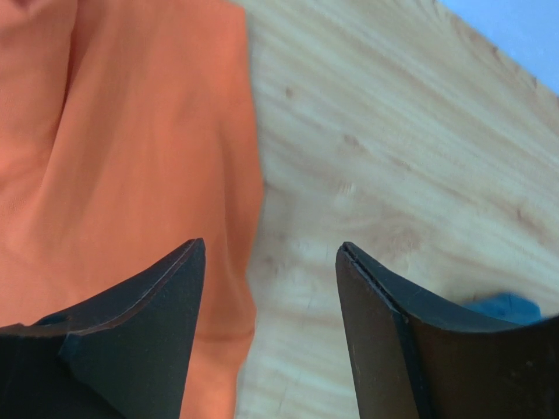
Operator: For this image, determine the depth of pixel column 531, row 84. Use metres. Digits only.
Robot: 0.257
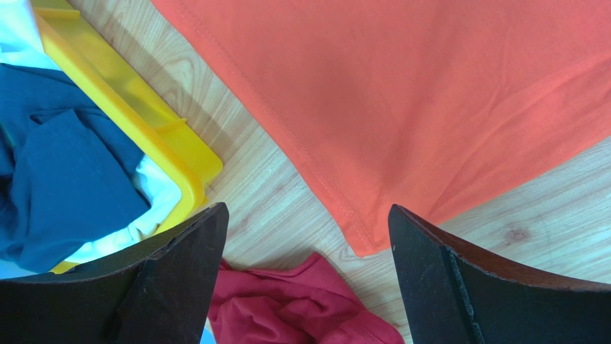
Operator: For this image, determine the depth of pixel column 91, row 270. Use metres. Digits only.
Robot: 0.070
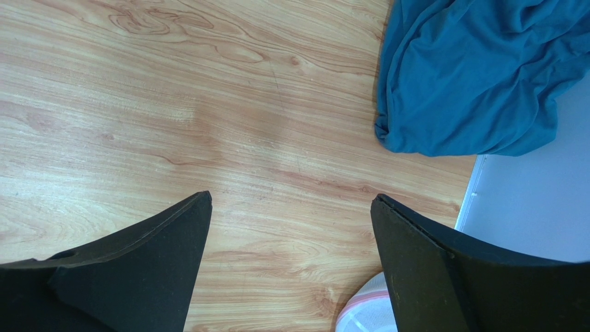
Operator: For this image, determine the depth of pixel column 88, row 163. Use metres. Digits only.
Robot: 0.258
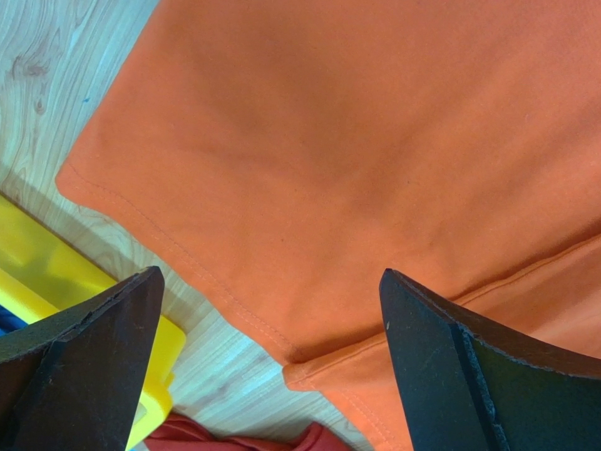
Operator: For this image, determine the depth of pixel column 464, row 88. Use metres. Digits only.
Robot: 0.166
